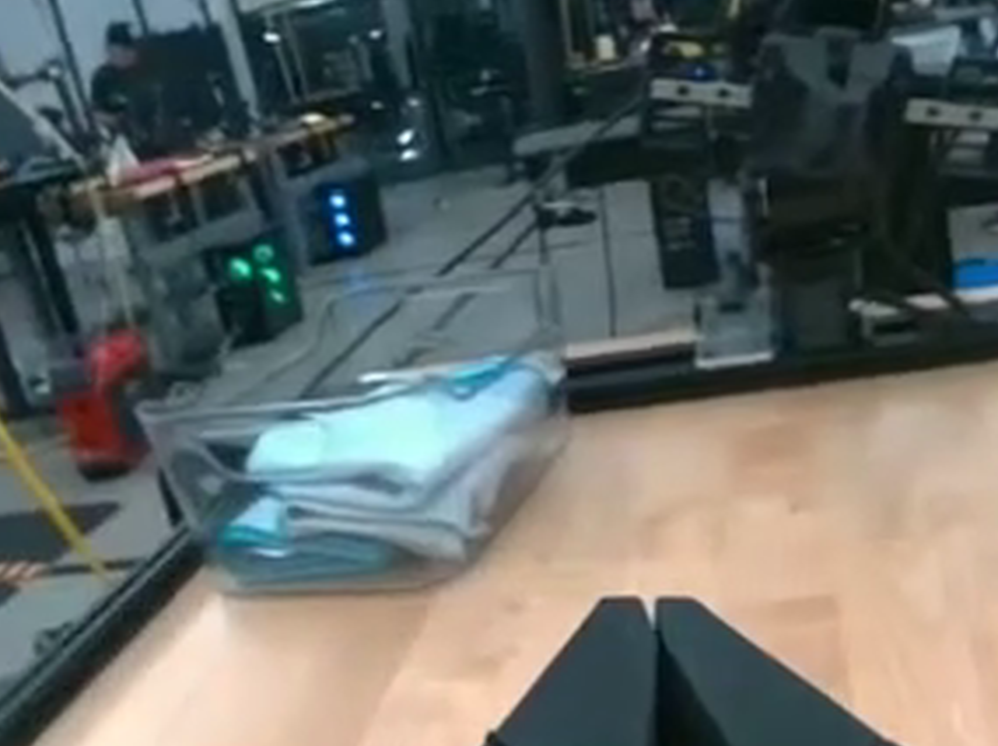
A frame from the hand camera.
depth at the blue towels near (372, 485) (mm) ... 571
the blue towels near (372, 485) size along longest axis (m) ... 0.195
